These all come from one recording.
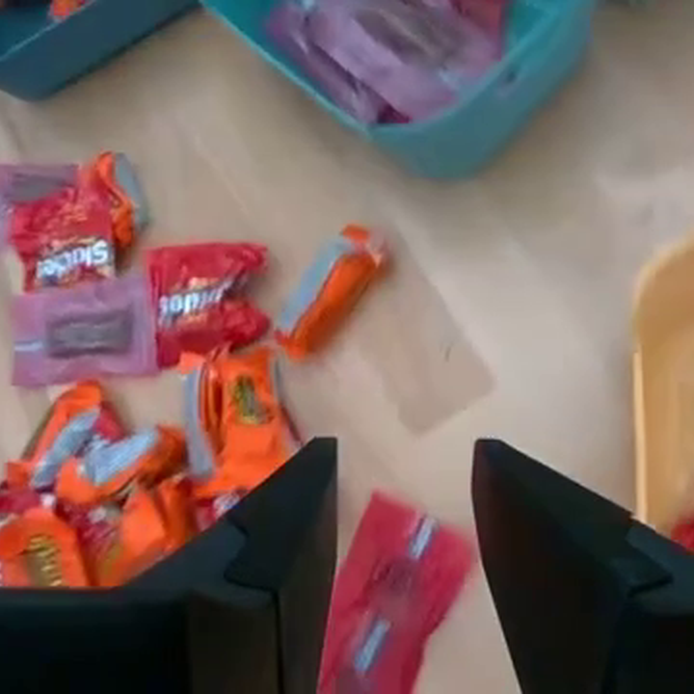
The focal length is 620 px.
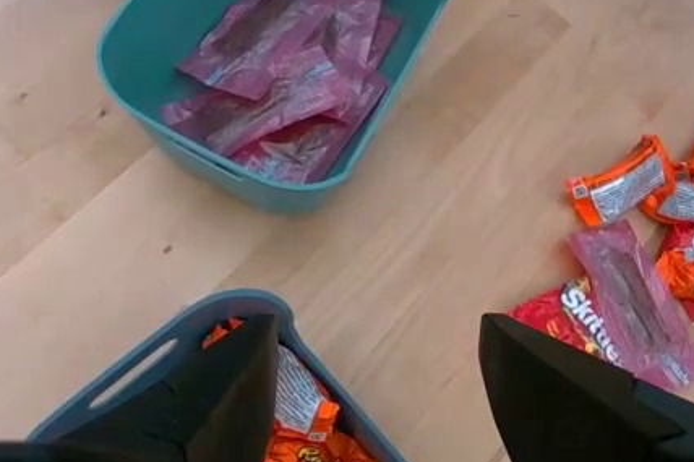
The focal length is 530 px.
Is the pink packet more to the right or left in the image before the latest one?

left

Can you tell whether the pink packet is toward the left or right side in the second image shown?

right

